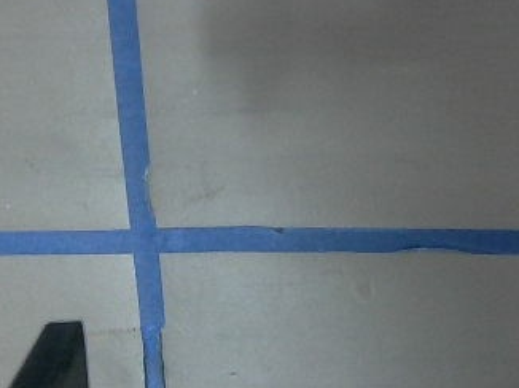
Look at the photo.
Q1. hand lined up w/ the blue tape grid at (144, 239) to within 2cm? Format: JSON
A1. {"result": false}

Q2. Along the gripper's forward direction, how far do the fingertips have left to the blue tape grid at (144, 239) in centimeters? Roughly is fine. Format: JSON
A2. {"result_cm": 12}

